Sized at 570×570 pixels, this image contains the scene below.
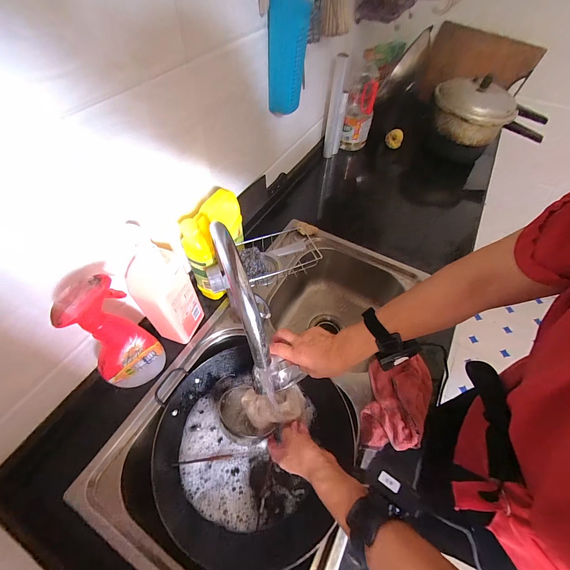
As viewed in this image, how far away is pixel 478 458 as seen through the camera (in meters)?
0.427

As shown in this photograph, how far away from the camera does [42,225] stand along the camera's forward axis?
0.361 meters

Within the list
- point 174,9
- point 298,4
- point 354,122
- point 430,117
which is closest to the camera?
point 174,9

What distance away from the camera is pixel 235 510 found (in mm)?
474

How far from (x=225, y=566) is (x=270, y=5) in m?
0.876

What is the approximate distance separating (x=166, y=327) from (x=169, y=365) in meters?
0.086

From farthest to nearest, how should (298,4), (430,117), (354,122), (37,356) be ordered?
(430,117)
(354,122)
(298,4)
(37,356)

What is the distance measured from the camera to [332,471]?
0.387 metres

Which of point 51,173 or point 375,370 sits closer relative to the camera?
point 51,173

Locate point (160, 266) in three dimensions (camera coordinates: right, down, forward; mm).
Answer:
(-201, -30, 453)

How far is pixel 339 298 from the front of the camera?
841 mm

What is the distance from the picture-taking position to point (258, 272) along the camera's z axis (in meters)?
0.548

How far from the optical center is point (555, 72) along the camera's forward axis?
842mm

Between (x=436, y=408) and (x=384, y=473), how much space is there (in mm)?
383

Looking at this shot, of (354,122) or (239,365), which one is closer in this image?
(239,365)

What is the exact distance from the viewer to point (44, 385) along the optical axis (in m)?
0.444

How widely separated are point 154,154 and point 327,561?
67.7 cm

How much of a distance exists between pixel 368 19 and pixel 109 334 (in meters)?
0.947

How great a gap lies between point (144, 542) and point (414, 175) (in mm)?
1236

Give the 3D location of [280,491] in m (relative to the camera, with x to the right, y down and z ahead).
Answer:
(-0.009, 0.365, 0.495)

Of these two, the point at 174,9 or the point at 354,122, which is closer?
the point at 174,9

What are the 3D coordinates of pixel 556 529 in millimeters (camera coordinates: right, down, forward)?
(236, 213, 243)

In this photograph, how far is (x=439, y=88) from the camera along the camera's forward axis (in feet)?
2.720
